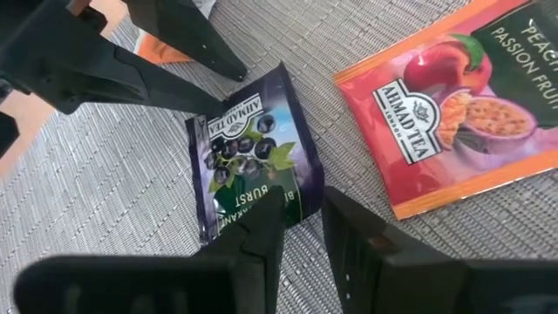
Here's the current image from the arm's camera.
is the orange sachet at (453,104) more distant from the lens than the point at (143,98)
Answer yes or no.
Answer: No.
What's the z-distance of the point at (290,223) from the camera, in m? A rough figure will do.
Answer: 0.11m.
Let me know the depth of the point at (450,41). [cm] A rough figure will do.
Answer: 11cm.
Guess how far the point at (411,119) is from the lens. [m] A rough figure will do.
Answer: 0.10m.
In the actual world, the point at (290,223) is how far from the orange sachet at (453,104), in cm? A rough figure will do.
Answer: 7cm.
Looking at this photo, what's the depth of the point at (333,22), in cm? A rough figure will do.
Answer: 13cm.
